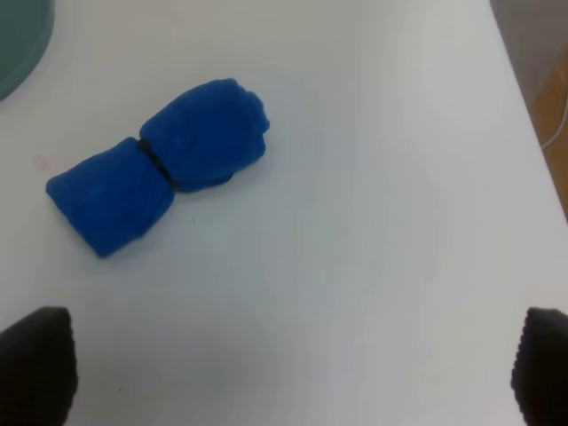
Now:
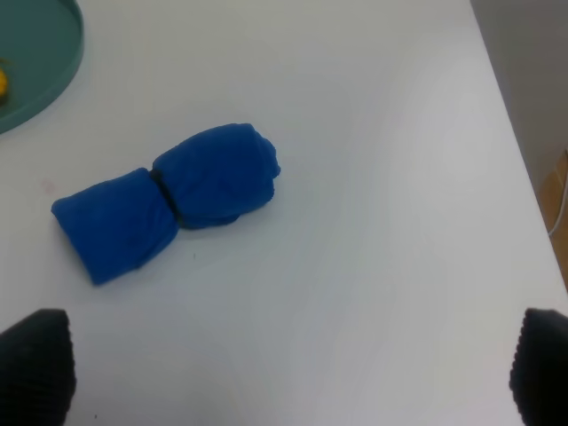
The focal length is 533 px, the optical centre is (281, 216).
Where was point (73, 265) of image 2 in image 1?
[77, 240]
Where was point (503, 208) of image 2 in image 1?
[498, 136]
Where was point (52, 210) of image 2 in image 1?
[47, 191]
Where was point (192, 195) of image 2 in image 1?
[182, 161]
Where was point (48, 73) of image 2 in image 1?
[21, 42]
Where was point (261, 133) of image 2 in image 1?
[245, 86]
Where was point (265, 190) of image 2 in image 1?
[256, 147]
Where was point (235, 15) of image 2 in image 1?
out of view
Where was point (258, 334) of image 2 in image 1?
[264, 289]
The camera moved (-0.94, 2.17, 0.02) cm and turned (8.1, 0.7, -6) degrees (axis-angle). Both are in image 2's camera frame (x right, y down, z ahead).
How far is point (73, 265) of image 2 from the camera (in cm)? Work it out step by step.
Same point in image 1: (77, 240)
Lens distortion: small
Corrected for the turn = (77, 240) rotated by (-8.1, -0.7, 6) degrees = (61, 294)
Shift in y = 294 - 265 = 29 px
Pixels from centre = 294 - 216 = 78 px
Depth = (focal length · move down - pixels from centre · move ahead) / shift = (533 · 2.17 - 78 · 0.02) / 29 = (1156.61 - 1.56) / 29 = 1155.05 / 29 = 39.8 cm
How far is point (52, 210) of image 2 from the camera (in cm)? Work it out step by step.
Same point in image 1: (47, 191)
Lens distortion: small
Corrected for the turn = (47, 191) rotated by (-8.1, -0.7, 6) degrees = (39, 242)
Shift in y = 242 - 210 = 32 px
Pixels from centre = 242 - 216 = 26 px
Depth = (focal length · move down - pixels from centre · move ahead) / shift = (533 · 2.17 - 26 · 0.02) / 32 = (1156.61 - 0.52) / 32 = 1156.09 / 32 = 36.1 cm
